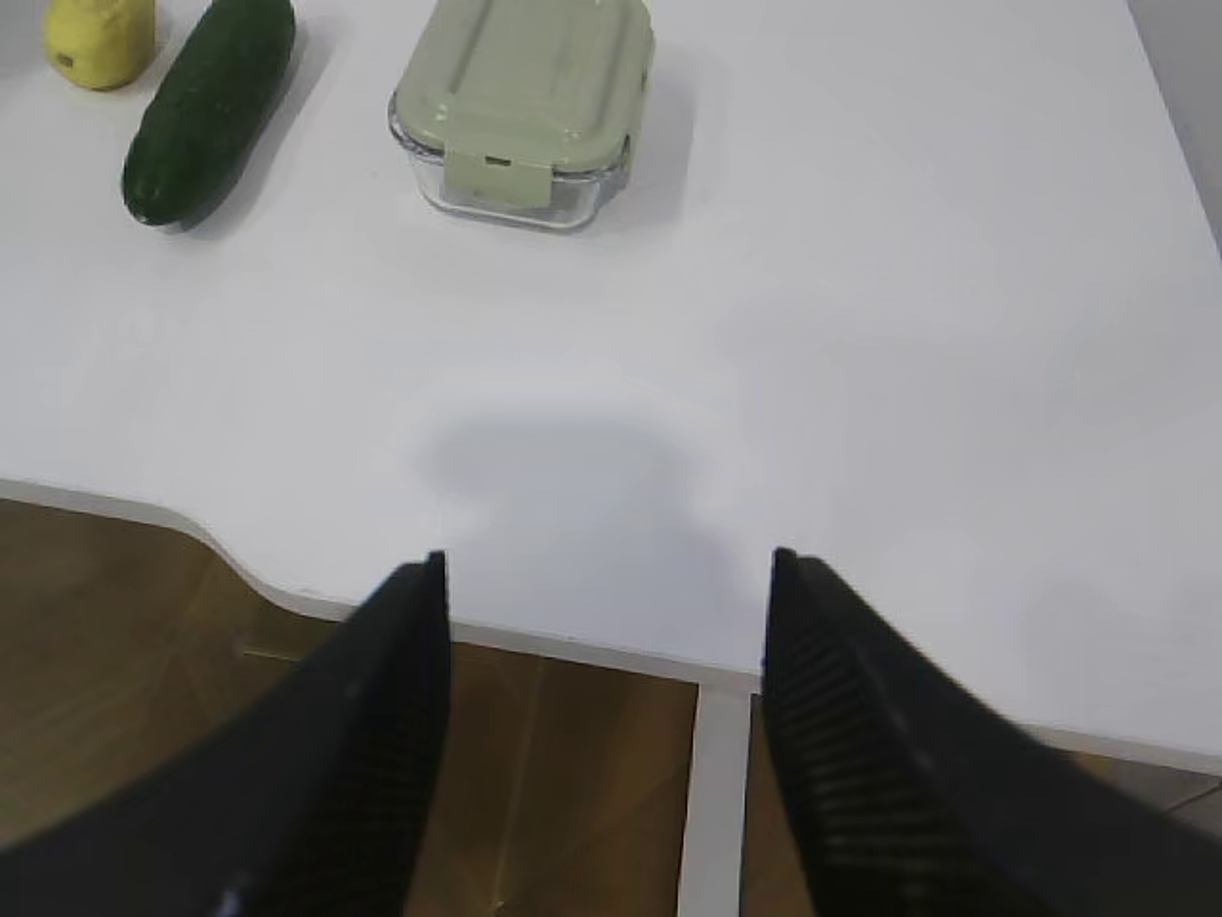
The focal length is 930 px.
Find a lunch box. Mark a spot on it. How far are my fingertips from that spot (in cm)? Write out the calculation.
Where the fingertips would meet: pixel (606, 620), depth: about 12.1 cm
Lunch box: pixel (526, 106), depth: about 40.5 cm
Forward = object depth - fingertip depth = 40.5 - 12.1 = 28.4 cm
Right of the fingertips: about -3.8 cm
Down from the fingertips: about -16.2 cm
Total distance = sqrt(forward^2 + right^2 + down^2) = sqrt(28.4^2 + (-3.8)^2 + (-16.2)^2) = 32.9 cm
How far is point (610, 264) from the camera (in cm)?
43.3
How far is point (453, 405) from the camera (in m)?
0.38
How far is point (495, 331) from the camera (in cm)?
40.3
